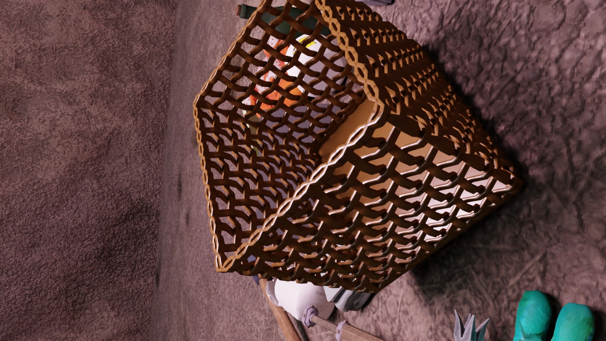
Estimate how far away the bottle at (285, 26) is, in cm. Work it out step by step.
Edge pixels: (240, 4), (327, 35)
True size: about 16.2 cm
Apparent size = sqrt((327 - 240)^2 + (35 - 4)^2) = 92 px
Focal length: about 430 px
Distance from the camera = focal length * true size / apparent size = 430 * 16.2 / 92 = 75.7 cm
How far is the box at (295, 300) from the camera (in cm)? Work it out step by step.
Edge pixels: (269, 298), (334, 304)
True size: about 11.3 cm
Apparent size = sqrt((334 - 269)^2 + (304 - 298)^2) = 65 px
Distance from the camera = focal length * true size / apparent size = 430 * 11.3 / 65 = 74.8 cm
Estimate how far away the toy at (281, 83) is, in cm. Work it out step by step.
Edge pixels: (284, 40), (259, 117)
True size: about 16.3 cm
Apparent size = sqrt((284 - 259)^2 + (117 - 40)^2) = 81 px
Distance from the camera = focal length * true size / apparent size = 430 * 16.3 / 81 = 86.5 cm
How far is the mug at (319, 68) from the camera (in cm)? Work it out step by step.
Edge pixels: (308, 35), (309, 96)
True size: about 10.3 cm
Apparent size = sqrt((309 - 308)^2 + (96 - 35)^2) = 61 px
Distance from the camera = focal length * true size / apparent size = 430 * 10.3 / 61 = 72.6 cm
